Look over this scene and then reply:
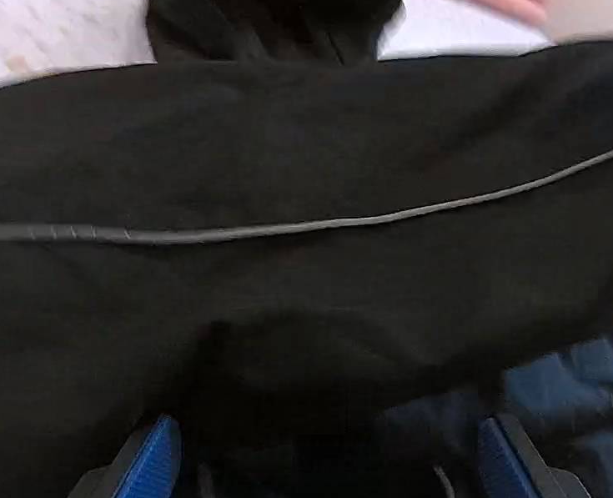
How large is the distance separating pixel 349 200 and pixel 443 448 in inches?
4.90

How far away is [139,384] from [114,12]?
418 millimetres

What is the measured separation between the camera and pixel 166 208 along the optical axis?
0.142 m

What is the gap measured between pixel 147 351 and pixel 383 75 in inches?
4.42

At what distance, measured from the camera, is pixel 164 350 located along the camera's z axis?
11.9 centimetres

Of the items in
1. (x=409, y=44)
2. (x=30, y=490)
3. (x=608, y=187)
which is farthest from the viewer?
(x=409, y=44)

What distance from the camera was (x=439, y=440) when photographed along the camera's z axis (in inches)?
8.05

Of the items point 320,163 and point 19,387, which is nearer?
point 19,387

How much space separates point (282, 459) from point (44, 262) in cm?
10.7

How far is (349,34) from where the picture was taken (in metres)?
0.464

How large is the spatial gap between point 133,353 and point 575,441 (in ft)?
0.739

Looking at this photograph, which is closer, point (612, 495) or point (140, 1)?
point (612, 495)

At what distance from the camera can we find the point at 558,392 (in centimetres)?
25.2

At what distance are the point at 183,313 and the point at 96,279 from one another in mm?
28

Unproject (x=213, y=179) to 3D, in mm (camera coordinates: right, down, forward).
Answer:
(-27, -20, 148)

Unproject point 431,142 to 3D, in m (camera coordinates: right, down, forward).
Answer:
(0.037, -0.032, 0.148)

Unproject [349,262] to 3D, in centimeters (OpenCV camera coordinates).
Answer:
(1.1, 0.3, 13.1)

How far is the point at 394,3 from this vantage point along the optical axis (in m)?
0.460

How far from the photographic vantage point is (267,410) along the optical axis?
0.407ft

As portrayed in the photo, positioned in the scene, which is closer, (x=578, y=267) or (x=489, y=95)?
(x=578, y=267)

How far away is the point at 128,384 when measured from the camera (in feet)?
0.382

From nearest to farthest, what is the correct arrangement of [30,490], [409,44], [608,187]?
[30,490]
[608,187]
[409,44]

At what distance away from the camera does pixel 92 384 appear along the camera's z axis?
11.5 cm
